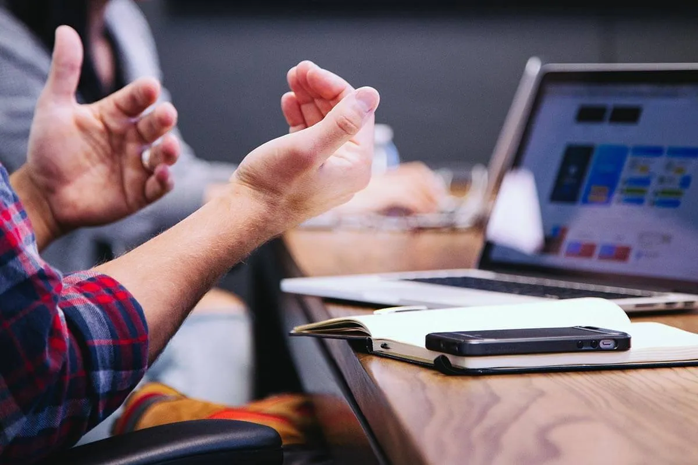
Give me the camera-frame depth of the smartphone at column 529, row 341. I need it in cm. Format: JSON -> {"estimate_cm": 73.9}
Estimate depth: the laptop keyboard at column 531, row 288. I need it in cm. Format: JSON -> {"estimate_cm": 103.3}
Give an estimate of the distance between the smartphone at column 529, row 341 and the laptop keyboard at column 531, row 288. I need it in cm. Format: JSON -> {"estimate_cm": 29.8}
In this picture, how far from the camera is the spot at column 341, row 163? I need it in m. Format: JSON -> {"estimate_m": 0.911}
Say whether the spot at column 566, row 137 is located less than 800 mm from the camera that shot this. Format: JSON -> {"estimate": false}
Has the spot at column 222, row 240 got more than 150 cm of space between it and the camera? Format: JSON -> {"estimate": false}
